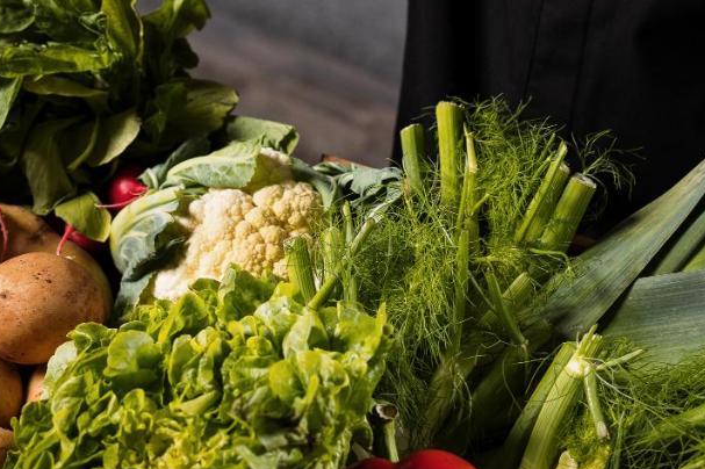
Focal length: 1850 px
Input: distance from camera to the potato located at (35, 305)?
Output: 104.6 cm
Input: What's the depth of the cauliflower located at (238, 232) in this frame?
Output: 108.9 cm
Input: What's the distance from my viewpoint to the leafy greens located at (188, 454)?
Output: 90.5 cm
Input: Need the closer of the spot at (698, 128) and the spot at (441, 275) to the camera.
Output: the spot at (441, 275)
